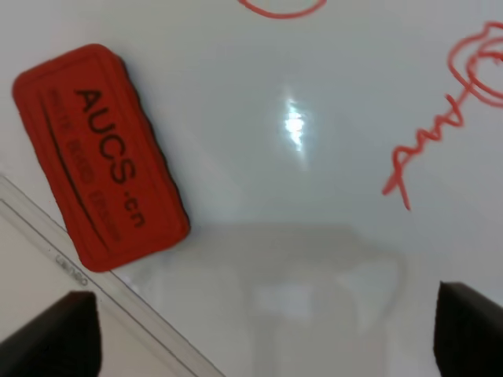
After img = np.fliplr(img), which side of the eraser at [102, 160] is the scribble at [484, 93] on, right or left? left
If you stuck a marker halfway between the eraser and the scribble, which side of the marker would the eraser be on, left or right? left
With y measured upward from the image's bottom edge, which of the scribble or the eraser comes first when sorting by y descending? the scribble
